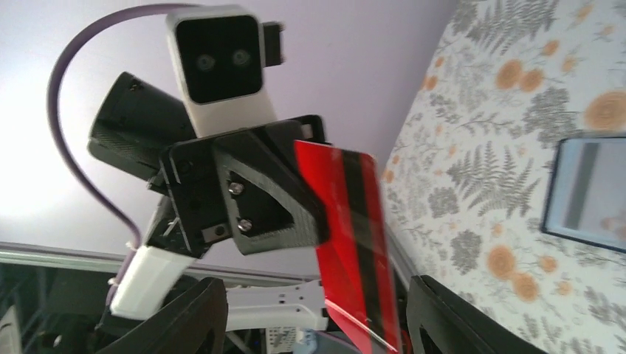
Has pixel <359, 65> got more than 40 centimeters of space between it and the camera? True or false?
True

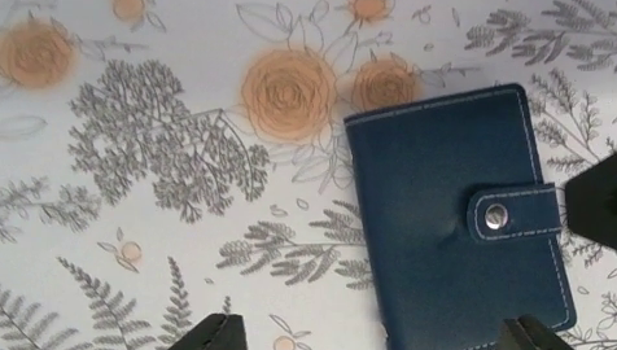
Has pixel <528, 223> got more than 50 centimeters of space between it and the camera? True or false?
False

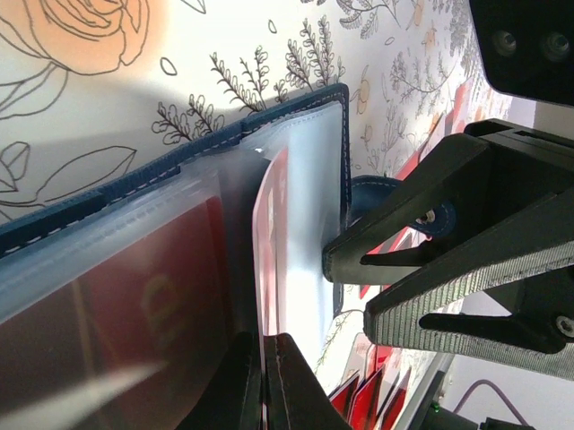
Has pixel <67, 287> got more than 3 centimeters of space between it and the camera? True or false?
True

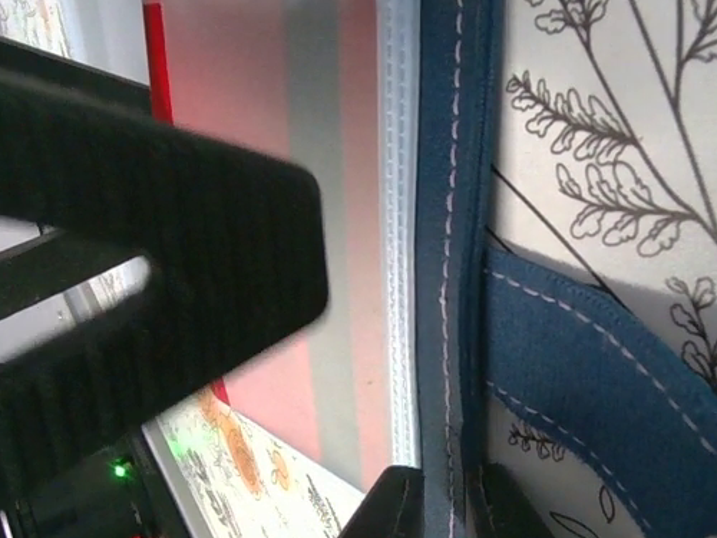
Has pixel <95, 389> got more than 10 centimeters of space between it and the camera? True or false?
False

